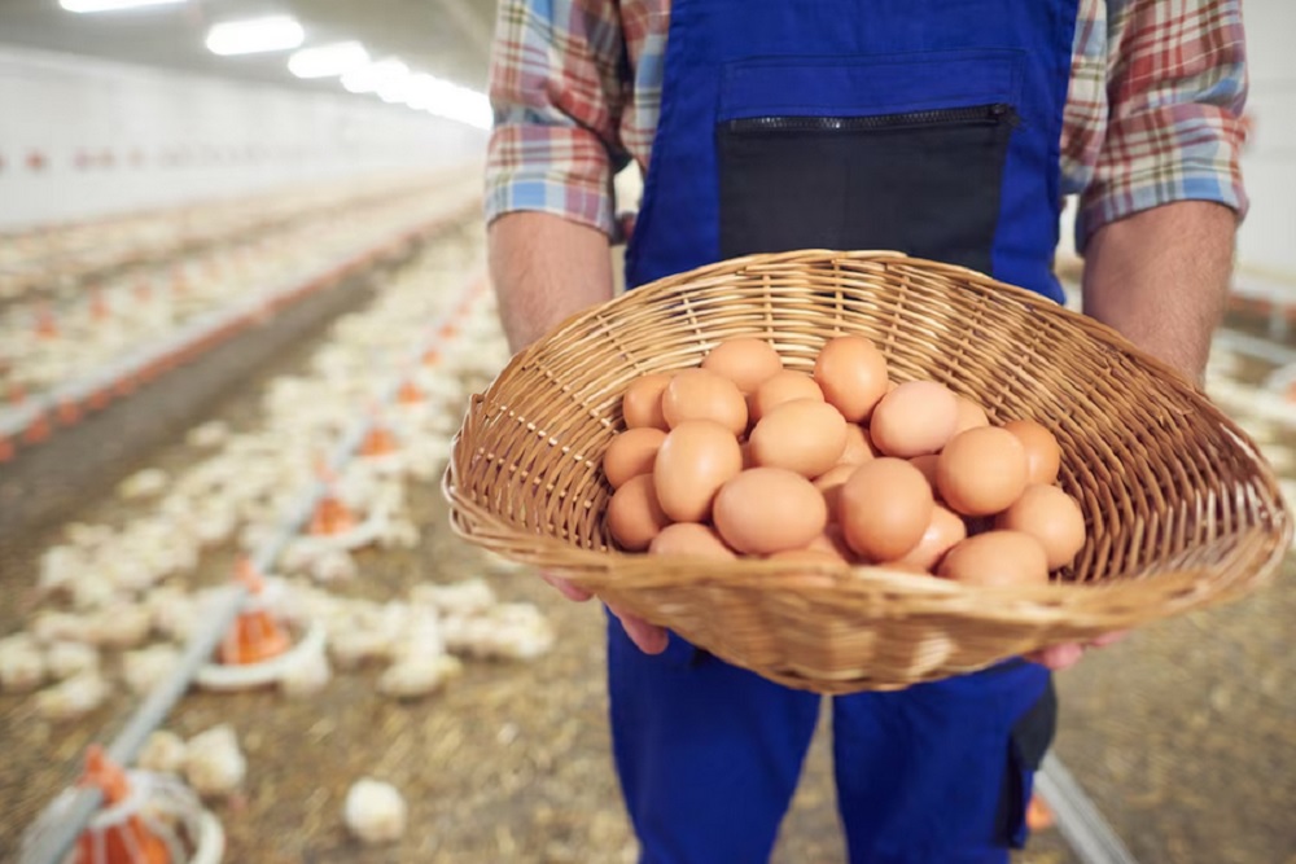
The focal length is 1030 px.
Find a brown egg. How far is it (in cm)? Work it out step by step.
Pixel: (769, 511)
Edge pixels: (714, 512), (827, 509)
Apparent span = √((827 - 714)² + (512 - 509)²) = 113 px
Physical span ≈ 5.8 cm
Distance from the camera = focal length × physical span / apparent span = 1030 × 5.8 / 113 = 52.9 cm
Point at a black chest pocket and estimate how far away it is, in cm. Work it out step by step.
Pixel: (868, 163)
Edge pixels: (718, 176), (1006, 153)
Apparent span = √((1006 - 718)² + (176 - 153)²) = 289 px
Physical span ≈ 17.7 cm
Distance from the camera = focal length × physical span / apparent span = 1030 × 17.7 / 289 = 63.1 cm
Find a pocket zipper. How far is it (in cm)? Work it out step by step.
Pixel: (880, 121)
Edge pixels: (727, 128), (1015, 113)
Apparent span = √((1015 - 727)² + (128 - 113)²) = 288 px
Physical span ≈ 17.2 cm
Distance from the camera = focal length × physical span / apparent span = 1030 × 17.2 / 288 = 61.5 cm
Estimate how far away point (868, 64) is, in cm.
61.2
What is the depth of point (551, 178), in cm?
70.2
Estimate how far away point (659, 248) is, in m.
0.684
